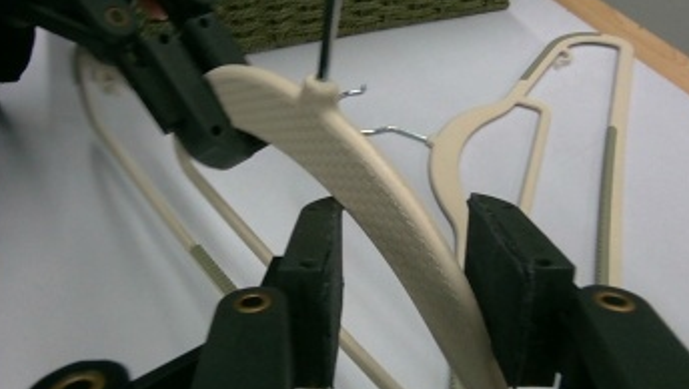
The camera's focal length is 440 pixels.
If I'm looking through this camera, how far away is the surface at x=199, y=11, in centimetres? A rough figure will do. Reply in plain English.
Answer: Seen from the camera, the surface at x=199, y=11 lies at a depth of 14 cm.
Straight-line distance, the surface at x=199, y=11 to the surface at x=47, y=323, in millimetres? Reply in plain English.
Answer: The Euclidean distance from the surface at x=199, y=11 to the surface at x=47, y=323 measures 168 mm.
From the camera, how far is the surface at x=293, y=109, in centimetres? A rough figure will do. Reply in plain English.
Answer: The camera sees the surface at x=293, y=109 at a depth of 11 cm.
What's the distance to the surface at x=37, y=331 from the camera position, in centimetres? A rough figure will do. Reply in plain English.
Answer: Seen from the camera, the surface at x=37, y=331 lies at a depth of 21 cm.
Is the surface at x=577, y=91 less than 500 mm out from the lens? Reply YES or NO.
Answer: YES
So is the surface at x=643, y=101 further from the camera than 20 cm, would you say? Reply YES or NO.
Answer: YES
